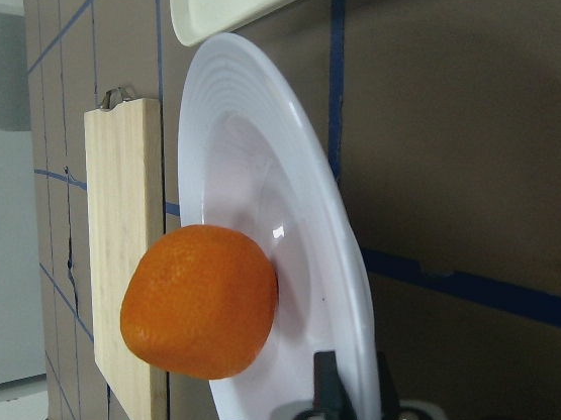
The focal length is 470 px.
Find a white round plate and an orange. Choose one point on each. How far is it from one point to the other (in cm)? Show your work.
White round plate: pixel (255, 177), depth ≈ 22.9 cm
Orange: pixel (198, 304), depth ≈ 19.4 cm
Offset in the image plane ≈ 5.8 cm
Depth offset = 22.9 − 19.4 = 3.5 cm
Total distance = √(offset in the image plane² + depth offset²) = √(5.8² + 3.5²) = 6.8 cm
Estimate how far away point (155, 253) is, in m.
0.210
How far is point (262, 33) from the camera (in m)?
0.260
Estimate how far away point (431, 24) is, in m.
0.168
